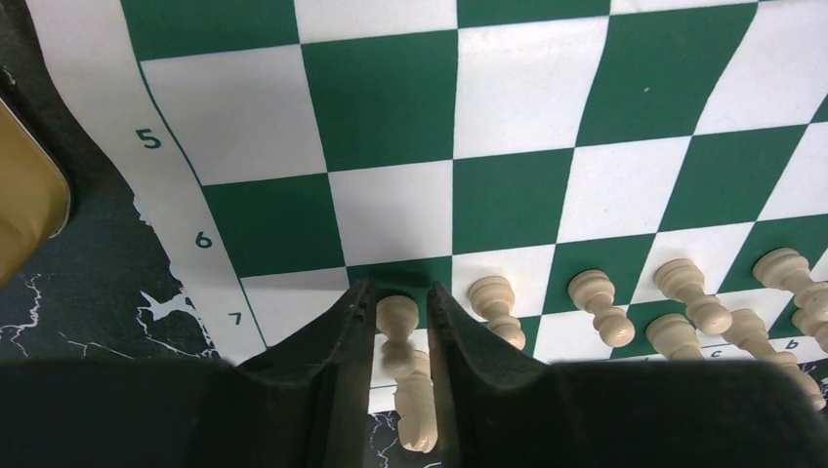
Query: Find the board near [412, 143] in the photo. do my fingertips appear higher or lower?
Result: The fingertips are lower in the photo.
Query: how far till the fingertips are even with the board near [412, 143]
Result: Counting only the direction the gripper points, the board near [412, 143] is ahead of the jaw tips by 1.5 centimeters.
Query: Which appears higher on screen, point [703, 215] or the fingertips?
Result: Point [703, 215] is higher in the shot.
